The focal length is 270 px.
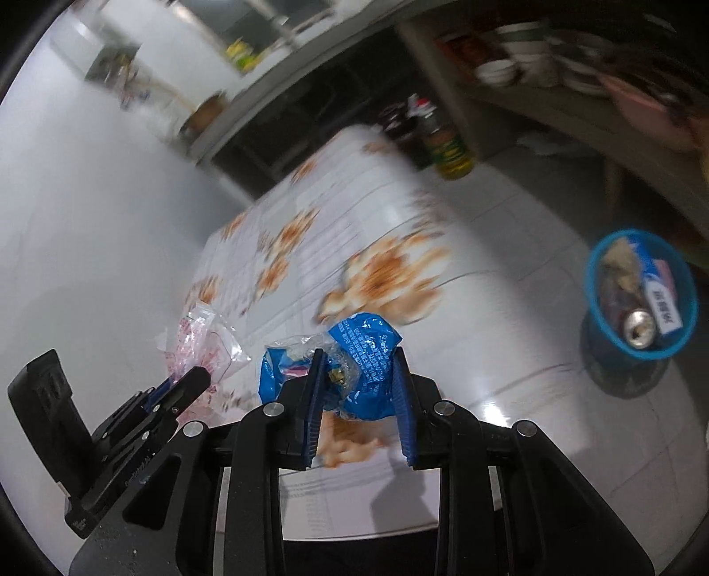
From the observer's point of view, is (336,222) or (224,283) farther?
(224,283)

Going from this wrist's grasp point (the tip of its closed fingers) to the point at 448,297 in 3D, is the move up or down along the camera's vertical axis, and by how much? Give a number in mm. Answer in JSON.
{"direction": "up", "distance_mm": 32}

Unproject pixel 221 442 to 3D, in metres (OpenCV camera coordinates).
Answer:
(-0.041, 0.044, 0.063)

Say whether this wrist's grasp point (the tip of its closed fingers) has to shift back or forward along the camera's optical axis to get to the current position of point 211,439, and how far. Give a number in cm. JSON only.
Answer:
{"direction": "back", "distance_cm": 6.5}

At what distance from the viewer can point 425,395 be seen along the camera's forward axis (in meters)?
0.086

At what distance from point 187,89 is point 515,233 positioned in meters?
1.780

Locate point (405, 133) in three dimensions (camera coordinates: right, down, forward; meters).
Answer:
(0.181, -0.664, 1.003)

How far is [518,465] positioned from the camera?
52 mm

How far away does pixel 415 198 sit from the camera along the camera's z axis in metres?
0.305

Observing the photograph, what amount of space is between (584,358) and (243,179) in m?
1.495

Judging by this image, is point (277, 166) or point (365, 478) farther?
point (277, 166)

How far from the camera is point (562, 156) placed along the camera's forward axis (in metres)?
0.714

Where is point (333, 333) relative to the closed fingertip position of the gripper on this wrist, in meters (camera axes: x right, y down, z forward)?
(-0.015, -0.016, 0.001)

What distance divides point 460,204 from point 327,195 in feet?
2.134

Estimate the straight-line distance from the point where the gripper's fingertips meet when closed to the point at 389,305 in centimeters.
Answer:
10.7

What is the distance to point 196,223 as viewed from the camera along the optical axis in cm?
81.5

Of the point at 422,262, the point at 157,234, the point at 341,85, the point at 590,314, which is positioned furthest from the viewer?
the point at 341,85

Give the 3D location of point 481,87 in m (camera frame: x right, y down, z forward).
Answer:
(0.363, -0.624, 0.602)

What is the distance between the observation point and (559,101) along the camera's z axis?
381 millimetres

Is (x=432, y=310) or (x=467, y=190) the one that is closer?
(x=432, y=310)

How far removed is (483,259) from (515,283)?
0.116 feet

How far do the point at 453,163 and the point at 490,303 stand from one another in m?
0.959

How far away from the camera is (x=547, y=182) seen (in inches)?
28.66

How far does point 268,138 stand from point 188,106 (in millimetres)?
567

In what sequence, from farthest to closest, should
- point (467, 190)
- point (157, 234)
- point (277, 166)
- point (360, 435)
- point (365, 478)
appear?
1. point (277, 166)
2. point (467, 190)
3. point (157, 234)
4. point (360, 435)
5. point (365, 478)

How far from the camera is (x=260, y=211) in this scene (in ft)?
2.083

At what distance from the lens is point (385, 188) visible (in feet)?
1.117
